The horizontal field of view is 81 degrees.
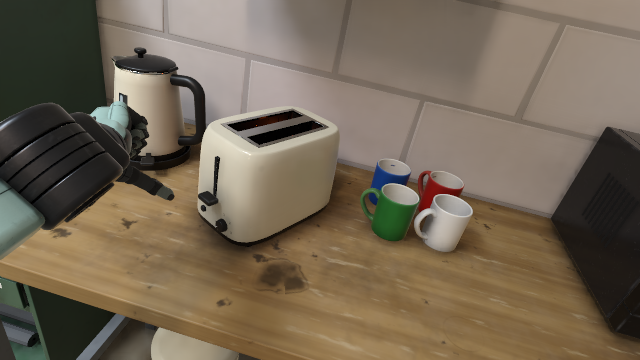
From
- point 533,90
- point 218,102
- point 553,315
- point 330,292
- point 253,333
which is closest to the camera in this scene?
point 253,333

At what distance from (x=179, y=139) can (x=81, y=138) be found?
601 mm

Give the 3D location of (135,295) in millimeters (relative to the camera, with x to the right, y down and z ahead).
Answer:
(-273, 171, 558)

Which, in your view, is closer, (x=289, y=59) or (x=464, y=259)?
(x=464, y=259)

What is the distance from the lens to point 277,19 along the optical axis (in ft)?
2.96

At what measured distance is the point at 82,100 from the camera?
1.01m

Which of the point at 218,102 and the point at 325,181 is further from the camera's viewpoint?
the point at 218,102

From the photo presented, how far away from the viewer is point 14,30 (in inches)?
30.64

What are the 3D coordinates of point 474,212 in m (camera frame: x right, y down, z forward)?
(0.385, 0.081, 0.942)

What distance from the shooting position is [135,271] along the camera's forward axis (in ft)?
1.96

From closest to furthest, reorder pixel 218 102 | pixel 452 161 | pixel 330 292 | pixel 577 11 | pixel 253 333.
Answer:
pixel 253 333, pixel 330 292, pixel 577 11, pixel 452 161, pixel 218 102

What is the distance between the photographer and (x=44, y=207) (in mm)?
265

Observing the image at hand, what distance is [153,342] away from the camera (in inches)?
42.15

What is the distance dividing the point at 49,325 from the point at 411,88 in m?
1.22

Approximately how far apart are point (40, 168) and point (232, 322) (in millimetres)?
366

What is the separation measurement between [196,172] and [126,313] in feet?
1.24

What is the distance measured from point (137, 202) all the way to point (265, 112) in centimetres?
30.7

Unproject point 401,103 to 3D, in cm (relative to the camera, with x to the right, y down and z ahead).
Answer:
(20.2, -18.9, 93.5)

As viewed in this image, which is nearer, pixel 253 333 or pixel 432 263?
pixel 253 333

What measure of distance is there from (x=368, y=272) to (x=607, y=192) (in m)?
0.52

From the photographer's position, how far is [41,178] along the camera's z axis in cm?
26.1

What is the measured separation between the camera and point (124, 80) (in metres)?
0.76

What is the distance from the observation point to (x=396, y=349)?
0.56 m
